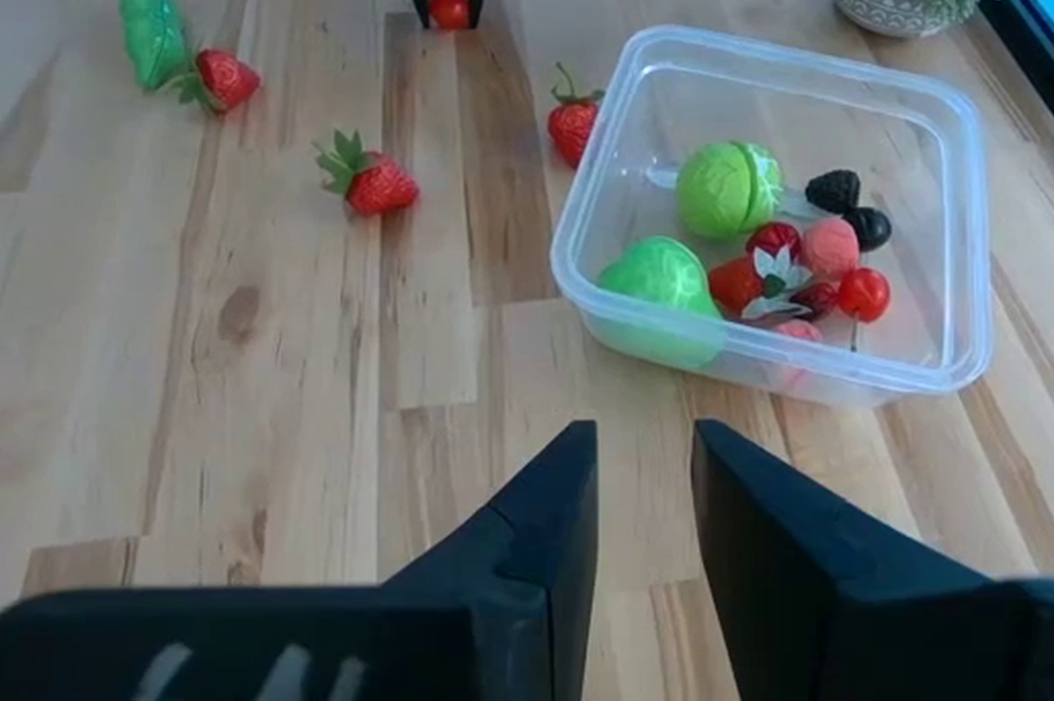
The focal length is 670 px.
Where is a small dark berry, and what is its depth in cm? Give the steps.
Pixel: (835, 187)
Edges: (806, 192), (858, 192)
Span in the image = 858 - 806 = 52 px
Real span ≈ 2.5 cm
Distance from the camera = focal length × real span / span in the image = 670 × 2.5 / 52 = 32.2 cm
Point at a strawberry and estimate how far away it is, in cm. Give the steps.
Pixel: (380, 189)
Edges: (345, 197), (381, 155)
Span in the image = √((381 - 345)² + (197 - 155)²) = 55 px
Real span ≈ 2.8 cm
Distance from the camera = focal length × real span / span in the image = 670 × 2.8 / 55 = 34.1 cm
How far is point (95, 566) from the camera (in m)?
0.248
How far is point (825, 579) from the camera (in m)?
0.060
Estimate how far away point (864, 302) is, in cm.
31.3
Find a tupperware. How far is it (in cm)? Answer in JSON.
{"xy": [708, 87], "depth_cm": 36.0}
